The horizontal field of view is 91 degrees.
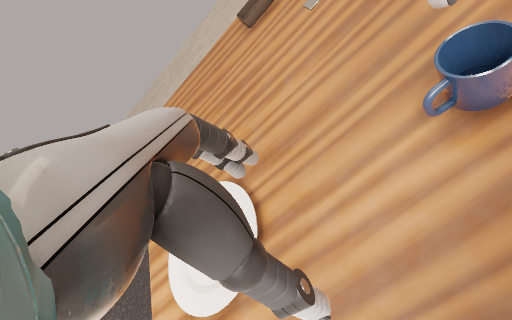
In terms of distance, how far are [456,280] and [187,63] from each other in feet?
11.54

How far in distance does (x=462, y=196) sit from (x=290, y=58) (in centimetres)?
48.7

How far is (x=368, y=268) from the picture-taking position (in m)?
0.35

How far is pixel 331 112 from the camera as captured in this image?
0.50 meters

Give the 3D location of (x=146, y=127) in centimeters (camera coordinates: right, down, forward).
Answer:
(-4.0, -1.2, 9.4)

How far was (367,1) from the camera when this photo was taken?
55.7 cm

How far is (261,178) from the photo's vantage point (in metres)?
0.55

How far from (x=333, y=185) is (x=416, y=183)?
0.397 feet

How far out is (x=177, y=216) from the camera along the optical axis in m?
0.08

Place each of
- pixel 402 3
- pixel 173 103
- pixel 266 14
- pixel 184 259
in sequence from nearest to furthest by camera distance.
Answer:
pixel 184 259 → pixel 402 3 → pixel 266 14 → pixel 173 103

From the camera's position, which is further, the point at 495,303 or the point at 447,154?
the point at 447,154

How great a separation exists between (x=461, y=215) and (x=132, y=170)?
0.37 m

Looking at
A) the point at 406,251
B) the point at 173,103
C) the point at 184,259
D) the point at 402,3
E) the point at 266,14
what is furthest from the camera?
the point at 173,103

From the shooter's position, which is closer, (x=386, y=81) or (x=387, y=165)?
(x=387, y=165)

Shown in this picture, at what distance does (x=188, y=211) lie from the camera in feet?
0.27

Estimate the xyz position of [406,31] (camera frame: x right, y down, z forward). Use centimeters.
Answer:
(27.4, -23.4, 46.1)

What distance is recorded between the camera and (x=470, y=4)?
15.93 inches

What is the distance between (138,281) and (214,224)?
3.419ft

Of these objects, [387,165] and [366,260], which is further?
[387,165]

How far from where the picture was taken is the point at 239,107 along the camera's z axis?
71.5 cm

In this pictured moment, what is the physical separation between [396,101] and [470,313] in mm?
300

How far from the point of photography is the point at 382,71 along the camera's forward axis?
0.46 meters

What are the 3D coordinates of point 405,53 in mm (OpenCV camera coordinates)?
(262, -186, 444)
